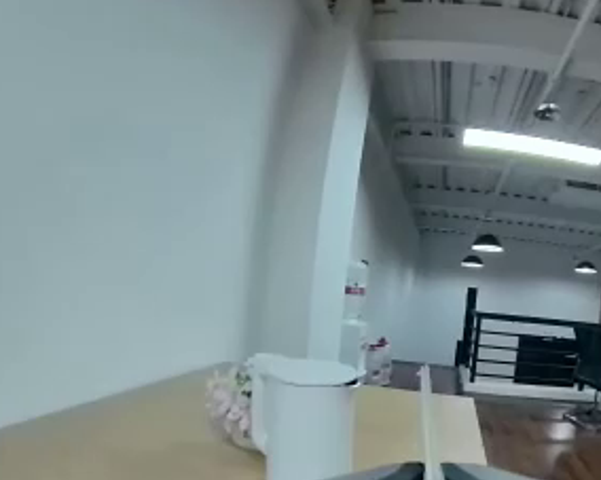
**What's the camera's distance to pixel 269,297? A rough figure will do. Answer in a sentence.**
I'd say 1.5 m.

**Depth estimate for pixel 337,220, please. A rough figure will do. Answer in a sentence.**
Its depth is about 1.7 m.

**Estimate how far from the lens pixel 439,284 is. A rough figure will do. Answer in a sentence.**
The camera is 4.1 m from pixel 439,284.

